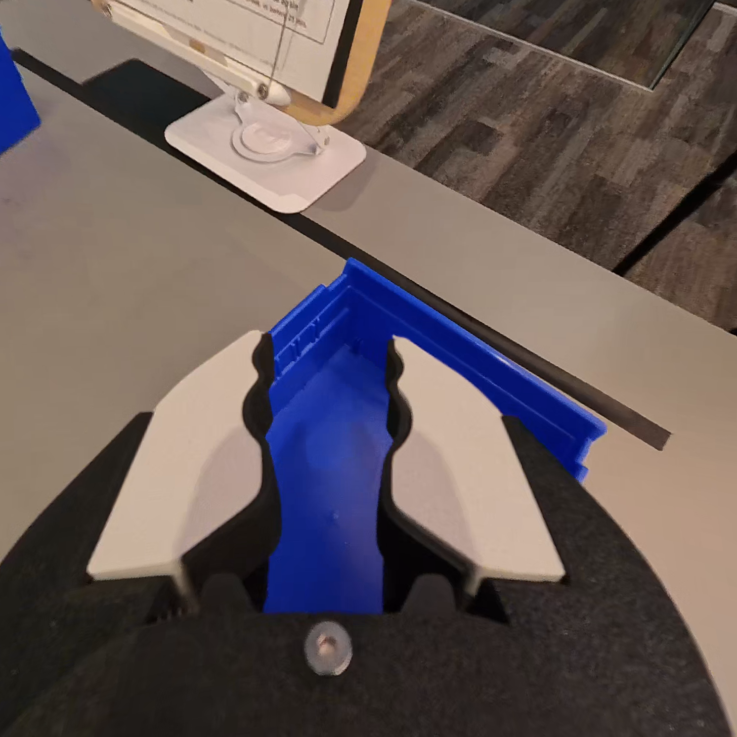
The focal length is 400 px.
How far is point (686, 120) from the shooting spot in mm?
2050

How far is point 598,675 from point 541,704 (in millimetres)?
12

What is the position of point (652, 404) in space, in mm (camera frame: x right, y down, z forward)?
(267, 34, 410)

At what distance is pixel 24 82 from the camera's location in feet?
1.654

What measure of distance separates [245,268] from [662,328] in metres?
0.448

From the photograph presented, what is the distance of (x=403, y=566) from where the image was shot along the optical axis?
0.075 metres

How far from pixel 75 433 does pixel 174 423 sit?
311 mm

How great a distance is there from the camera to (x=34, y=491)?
288 mm

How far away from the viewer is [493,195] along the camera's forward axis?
162.7cm

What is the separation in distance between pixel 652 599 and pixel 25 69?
829mm

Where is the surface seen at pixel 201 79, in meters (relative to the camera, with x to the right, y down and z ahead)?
(-0.245, -0.418, 0.557)

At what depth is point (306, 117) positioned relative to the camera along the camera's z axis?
1.129 ft

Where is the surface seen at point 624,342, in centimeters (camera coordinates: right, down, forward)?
(25.9, -2.7, 44.1)

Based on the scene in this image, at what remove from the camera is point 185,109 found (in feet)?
1.712

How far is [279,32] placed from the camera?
0.313m

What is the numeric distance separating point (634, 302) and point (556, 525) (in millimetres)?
482

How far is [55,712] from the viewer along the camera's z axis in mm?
39

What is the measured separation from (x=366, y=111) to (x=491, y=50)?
0.926 metres
